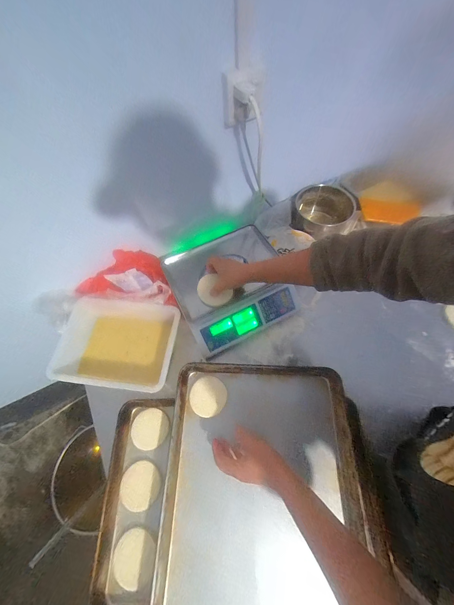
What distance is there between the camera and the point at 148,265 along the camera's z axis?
26.12 inches

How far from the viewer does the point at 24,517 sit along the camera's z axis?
1155 mm

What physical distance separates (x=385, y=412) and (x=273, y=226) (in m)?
0.64

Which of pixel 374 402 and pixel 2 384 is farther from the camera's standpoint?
pixel 2 384

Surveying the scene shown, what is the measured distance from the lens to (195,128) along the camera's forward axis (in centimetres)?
52.9

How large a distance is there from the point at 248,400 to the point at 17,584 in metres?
1.50

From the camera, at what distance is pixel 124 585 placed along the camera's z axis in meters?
0.47

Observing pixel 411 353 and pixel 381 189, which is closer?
pixel 411 353

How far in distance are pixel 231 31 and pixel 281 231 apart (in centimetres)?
52.2

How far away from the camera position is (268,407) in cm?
57.9

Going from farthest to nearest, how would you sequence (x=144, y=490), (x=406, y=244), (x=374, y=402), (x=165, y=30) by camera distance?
(x=374, y=402) → (x=144, y=490) → (x=165, y=30) → (x=406, y=244)

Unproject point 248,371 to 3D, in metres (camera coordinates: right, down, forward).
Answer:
(0.057, 0.180, 0.595)

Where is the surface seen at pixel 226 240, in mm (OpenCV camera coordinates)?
(-2, -201, 733)

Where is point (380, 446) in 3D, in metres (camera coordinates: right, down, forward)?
(0.378, 0.355, 0.560)

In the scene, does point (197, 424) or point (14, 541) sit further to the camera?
point (14, 541)

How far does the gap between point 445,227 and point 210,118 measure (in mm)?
496

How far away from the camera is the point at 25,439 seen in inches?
50.74

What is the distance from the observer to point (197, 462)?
52.7 centimetres

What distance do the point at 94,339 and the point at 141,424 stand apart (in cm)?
30.7

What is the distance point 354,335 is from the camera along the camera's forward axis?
69.8 cm

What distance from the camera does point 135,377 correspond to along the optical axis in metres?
0.65

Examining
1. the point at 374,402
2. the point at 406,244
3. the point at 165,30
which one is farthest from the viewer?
the point at 374,402

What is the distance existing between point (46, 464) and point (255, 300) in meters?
1.51
